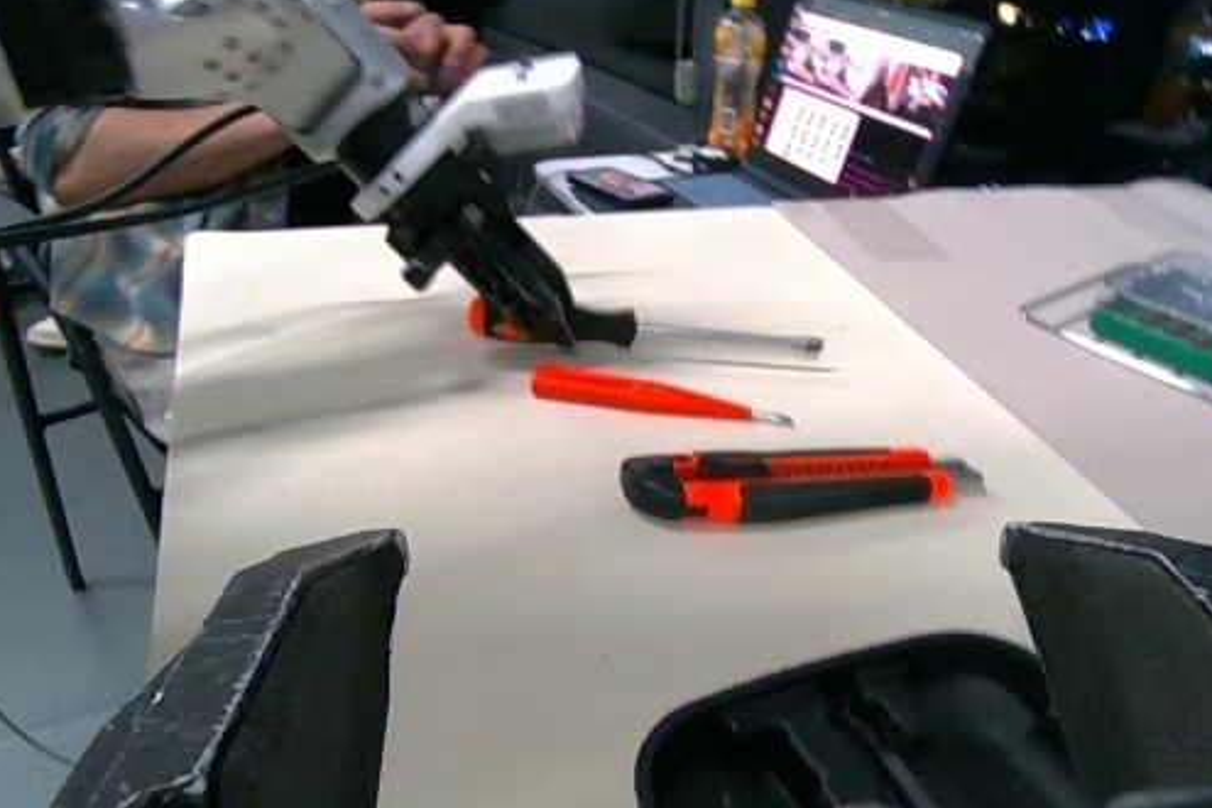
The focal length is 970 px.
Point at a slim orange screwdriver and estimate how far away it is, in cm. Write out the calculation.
Position in the image: (559, 383)
Opposite edges: (535, 379), (787, 417)
Size in pixels = √((787 − 535)² + (417 − 379)²) = 255 px
Actual size ≈ 11.7 cm
Distance from the camera = focal length × actual size ÷ size in pixels = 970 × 11.7 ÷ 255 = 44.5 cm
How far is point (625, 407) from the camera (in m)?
0.443
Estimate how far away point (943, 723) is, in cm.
27.4
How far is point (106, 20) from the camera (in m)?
0.347
